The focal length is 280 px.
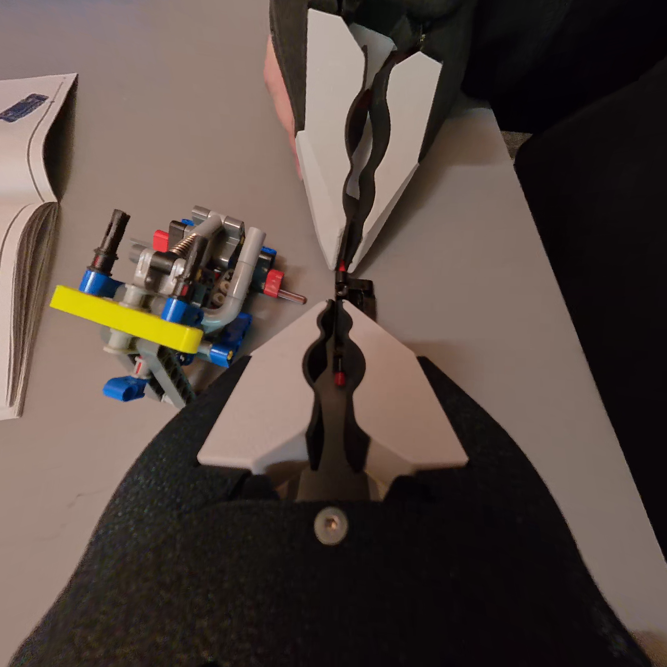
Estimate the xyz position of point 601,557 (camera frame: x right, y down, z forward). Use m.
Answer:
(0.124, 0.103, 0.129)

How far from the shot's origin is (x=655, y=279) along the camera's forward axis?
0.14 m

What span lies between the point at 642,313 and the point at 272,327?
0.622 ft

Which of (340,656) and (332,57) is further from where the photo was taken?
(332,57)

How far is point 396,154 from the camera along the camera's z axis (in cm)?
13.6

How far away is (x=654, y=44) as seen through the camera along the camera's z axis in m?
0.18

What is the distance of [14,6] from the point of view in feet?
0.81

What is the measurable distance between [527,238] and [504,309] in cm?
5.6

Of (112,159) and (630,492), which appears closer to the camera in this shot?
(630,492)

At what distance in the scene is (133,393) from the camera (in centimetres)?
11.0

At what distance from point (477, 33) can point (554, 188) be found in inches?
4.42

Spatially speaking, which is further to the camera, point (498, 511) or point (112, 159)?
point (112, 159)

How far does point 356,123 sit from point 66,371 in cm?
21.8

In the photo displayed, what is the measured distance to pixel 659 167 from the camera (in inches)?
5.54

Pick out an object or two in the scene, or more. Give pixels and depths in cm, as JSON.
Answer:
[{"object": "brick model", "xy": [173, 299], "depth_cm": 9.6}, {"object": "red pin", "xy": [342, 266], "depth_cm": 15.9}, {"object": "grey table", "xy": [451, 252], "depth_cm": 18.1}]

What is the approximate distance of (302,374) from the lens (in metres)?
0.09

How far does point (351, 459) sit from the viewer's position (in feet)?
0.25

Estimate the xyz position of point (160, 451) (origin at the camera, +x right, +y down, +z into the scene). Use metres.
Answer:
(-0.041, 0.028, 0.066)
